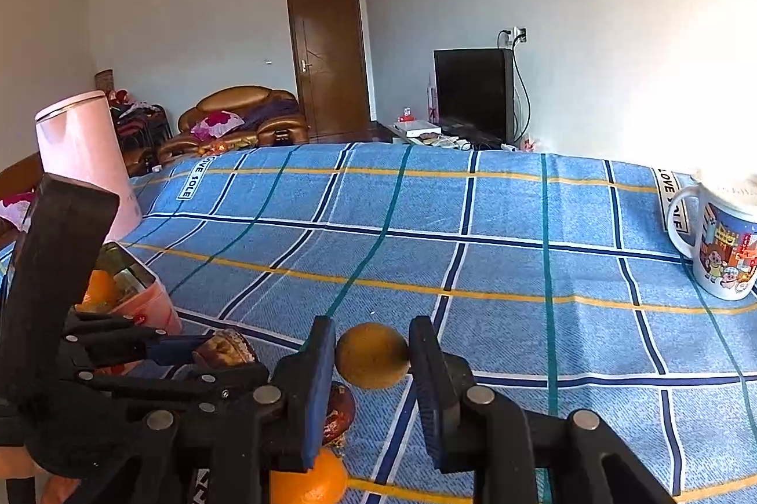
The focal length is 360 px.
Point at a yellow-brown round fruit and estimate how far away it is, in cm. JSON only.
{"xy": [372, 354], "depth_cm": 11.3}
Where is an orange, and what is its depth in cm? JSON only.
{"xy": [308, 495], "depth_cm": 11.3}
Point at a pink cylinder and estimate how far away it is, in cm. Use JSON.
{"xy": [76, 134], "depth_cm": 33.4}
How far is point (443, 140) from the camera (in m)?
1.895
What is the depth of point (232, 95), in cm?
349.1
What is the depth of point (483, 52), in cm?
144.1
